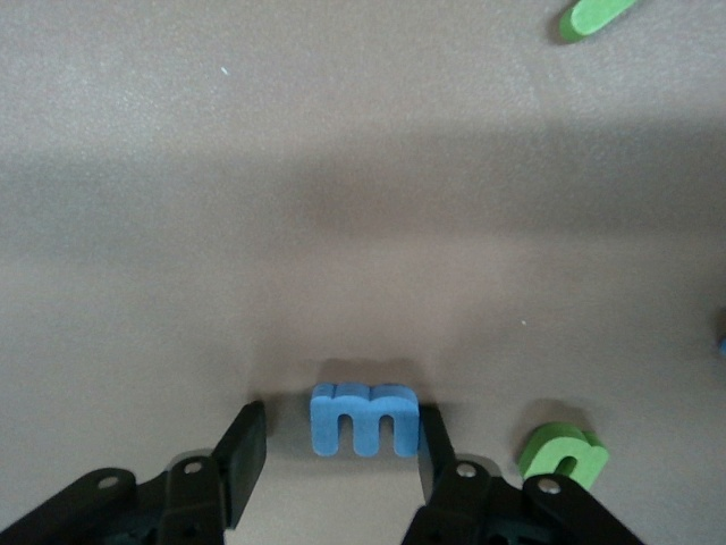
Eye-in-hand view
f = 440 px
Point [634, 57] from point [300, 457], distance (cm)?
roughly 16.1cm

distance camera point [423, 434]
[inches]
Estimated at 5.5in.

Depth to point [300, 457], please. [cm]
15.8cm, roughly.

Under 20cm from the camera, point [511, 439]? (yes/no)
Yes

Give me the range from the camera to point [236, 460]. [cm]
Approximately 12.6cm.

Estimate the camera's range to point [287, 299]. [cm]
Around 14.0cm.

